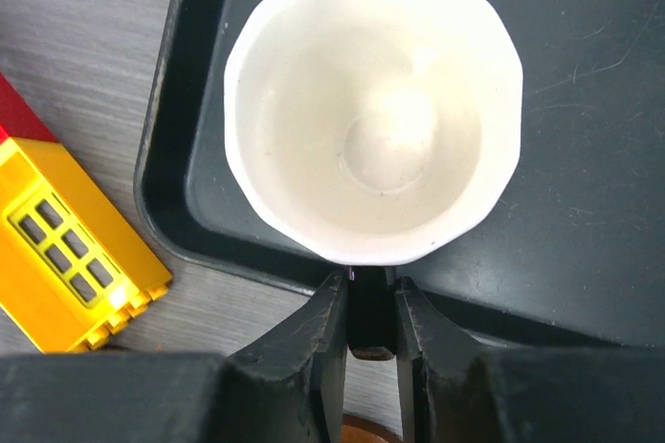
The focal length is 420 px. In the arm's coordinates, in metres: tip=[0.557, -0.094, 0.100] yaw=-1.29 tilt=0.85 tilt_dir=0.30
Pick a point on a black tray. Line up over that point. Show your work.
Black tray: at (628, 248)
Where the gripper would land: (371, 285)
Error right in the picture ~ 0.134 m
Error up in the picture ~ 0.009 m
Picture right, in the arm's axes = (cos(yaw), sin(yaw)) = (cos(-1.29), sin(-1.29)) = (0.277, -0.961)
Picture up, in the arm's axes = (-sin(yaw), cos(yaw)) = (0.961, 0.277)
Move = error right * picture right + error up * picture up = 0.134 * (0.277, -0.961) + 0.009 * (0.961, 0.277) = (0.046, -0.126) m
Target = tip + move = (0.557, -0.094) + (0.046, -0.126) = (0.603, -0.220) m
Length of the move = sqrt(0.046**2 + (-0.126)**2) = 0.134 m
Already lined up (within 0.02 m)? 0.134 >= 0.02, so no
